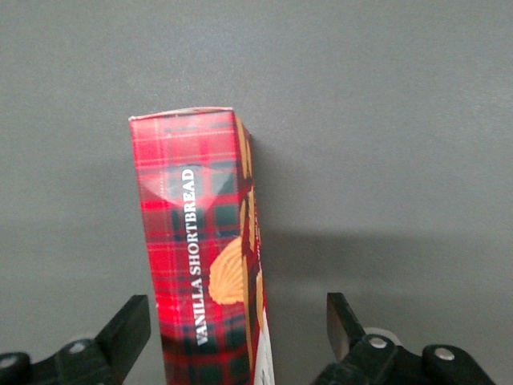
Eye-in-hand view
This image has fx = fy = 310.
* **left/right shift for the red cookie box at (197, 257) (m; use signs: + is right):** -0.011
